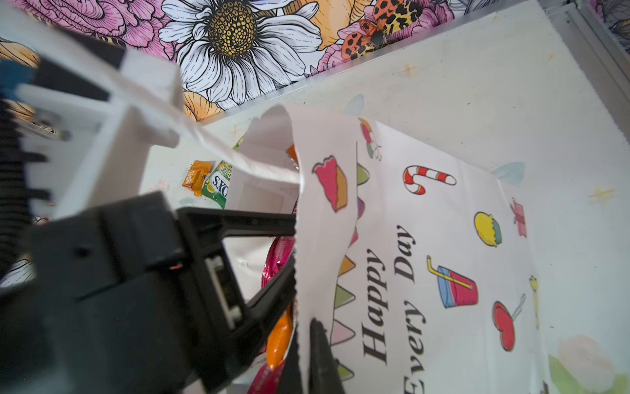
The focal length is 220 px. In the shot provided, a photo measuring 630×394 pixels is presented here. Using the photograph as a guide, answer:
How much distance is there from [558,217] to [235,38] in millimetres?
565

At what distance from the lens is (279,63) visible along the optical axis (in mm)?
475

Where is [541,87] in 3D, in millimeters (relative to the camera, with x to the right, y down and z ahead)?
(332, -162, 315)

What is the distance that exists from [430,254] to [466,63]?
36.6 centimetres

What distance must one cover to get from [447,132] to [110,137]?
398 mm

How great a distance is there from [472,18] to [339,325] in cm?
55.9

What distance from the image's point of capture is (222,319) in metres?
0.082

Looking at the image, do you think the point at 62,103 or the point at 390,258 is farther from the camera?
the point at 390,258

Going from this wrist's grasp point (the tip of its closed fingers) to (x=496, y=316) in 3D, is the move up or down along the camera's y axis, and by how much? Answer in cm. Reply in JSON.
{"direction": "down", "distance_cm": 3.4}

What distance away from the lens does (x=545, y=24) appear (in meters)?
0.340

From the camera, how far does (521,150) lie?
30.0cm

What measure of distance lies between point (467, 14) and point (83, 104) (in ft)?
1.926

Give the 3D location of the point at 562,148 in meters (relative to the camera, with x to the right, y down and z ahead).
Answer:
(0.327, -0.073, 0.284)

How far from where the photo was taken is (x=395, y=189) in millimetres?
176

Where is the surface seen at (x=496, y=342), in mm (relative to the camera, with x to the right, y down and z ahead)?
(148, 98, 173)

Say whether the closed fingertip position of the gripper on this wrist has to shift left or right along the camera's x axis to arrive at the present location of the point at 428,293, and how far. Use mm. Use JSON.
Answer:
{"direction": "right", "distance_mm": 86}

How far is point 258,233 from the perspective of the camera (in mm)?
113

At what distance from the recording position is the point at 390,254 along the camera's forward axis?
0.500 feet

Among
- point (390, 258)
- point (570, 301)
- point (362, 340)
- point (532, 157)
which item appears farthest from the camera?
point (532, 157)

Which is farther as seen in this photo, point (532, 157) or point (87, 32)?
point (87, 32)

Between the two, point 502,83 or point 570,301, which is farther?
point 502,83

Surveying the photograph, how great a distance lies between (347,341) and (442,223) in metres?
0.132

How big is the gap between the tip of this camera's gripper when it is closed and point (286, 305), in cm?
1.8

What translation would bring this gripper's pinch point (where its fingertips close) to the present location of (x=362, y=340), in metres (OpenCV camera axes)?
(0.029, 0.014, 0.021)

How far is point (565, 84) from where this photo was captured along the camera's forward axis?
0.306 meters

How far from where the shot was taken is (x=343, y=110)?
42.5cm

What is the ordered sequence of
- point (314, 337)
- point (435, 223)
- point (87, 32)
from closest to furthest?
1. point (314, 337)
2. point (435, 223)
3. point (87, 32)
